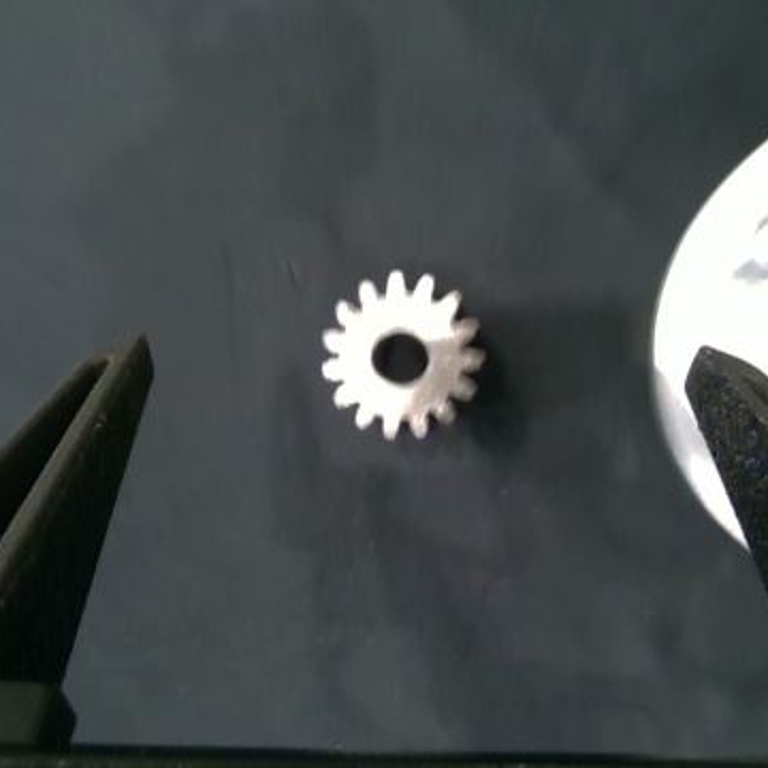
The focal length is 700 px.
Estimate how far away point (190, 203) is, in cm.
20.9
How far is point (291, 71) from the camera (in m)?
0.201
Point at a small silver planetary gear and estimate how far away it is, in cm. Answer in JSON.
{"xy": [402, 316], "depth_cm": 17.8}
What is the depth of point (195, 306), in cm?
21.1
